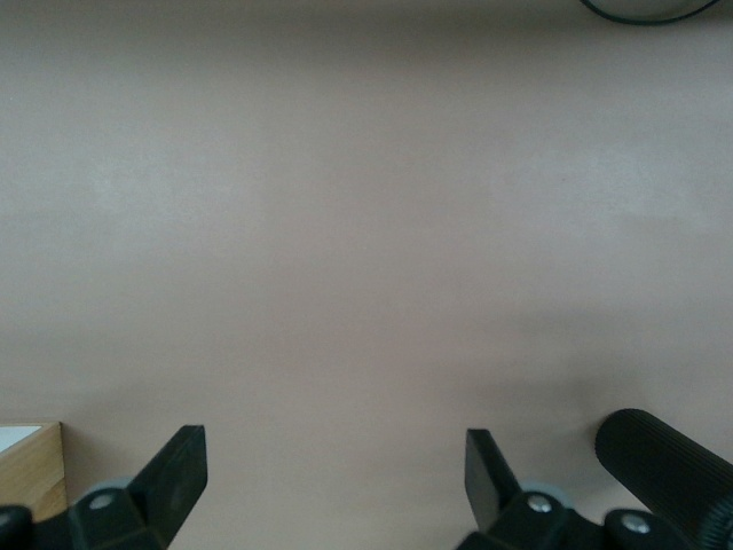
<question>From this vantage point, how far off is point <677, 84> in cm?</question>
<answer>54.9 cm</answer>
<question>what is distance between point <335, 515> and the black ribbed cylinder at <675, 470>
[cm]</question>
<answer>40.6 cm</answer>
<question>The black ribbed cylinder at <675, 470> is how far from the camera in cm?</question>
<answer>45.8 cm</answer>
